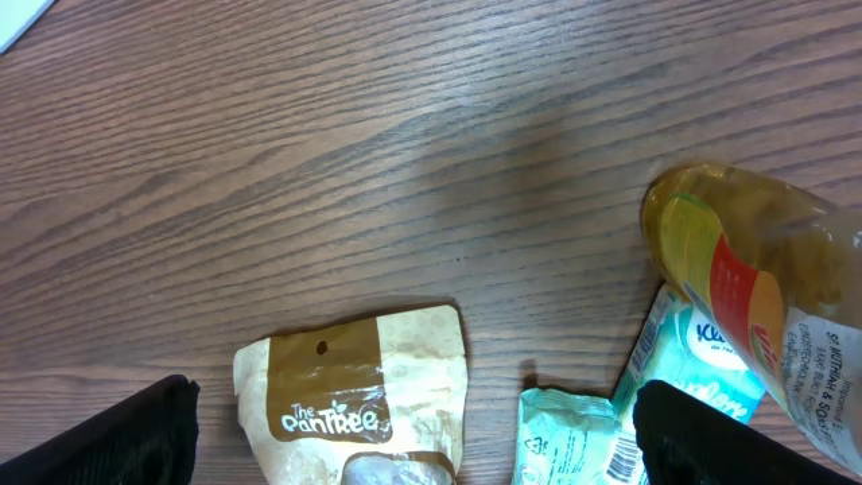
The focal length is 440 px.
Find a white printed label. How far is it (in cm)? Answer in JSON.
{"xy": [822, 371], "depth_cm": 8.8}
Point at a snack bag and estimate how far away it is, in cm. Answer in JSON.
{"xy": [352, 388], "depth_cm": 23.2}
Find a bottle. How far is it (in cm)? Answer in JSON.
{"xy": [756, 244], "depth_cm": 11.5}
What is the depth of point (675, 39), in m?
0.18
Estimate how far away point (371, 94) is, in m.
0.21
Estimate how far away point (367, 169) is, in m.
0.23
